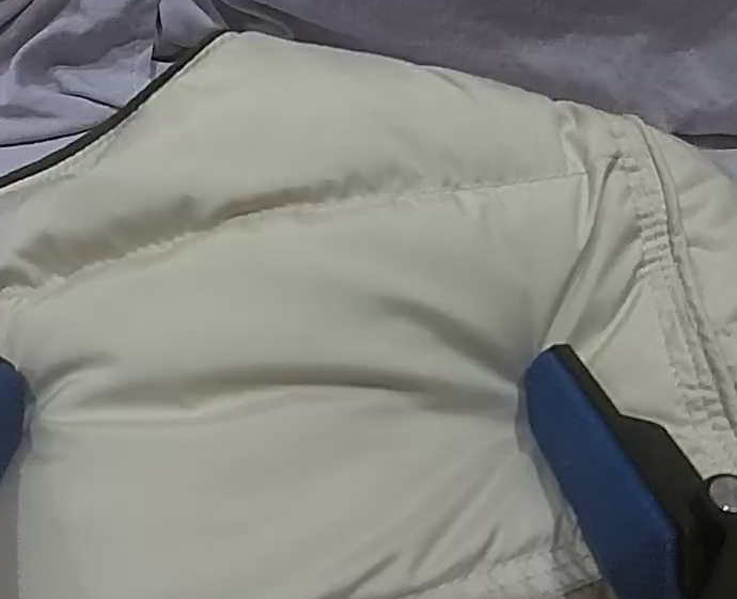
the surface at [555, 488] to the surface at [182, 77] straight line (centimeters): 11
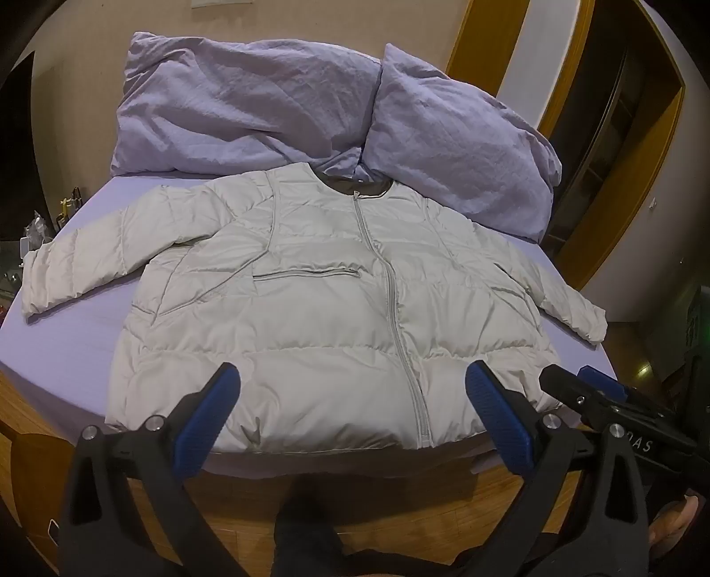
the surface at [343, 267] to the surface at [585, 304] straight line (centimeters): 58
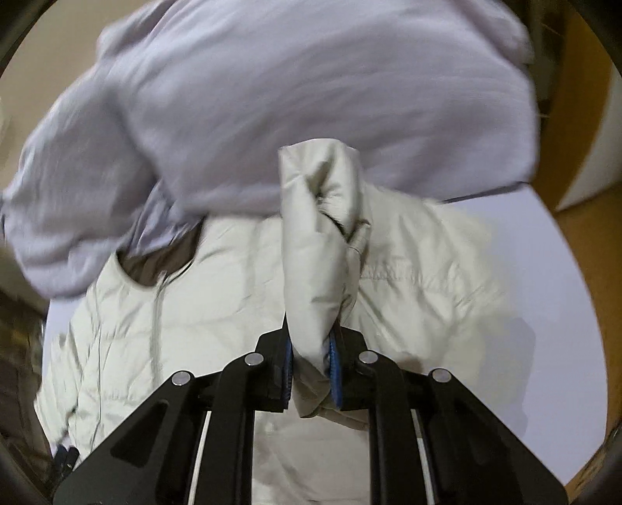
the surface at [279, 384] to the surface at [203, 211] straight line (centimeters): 27
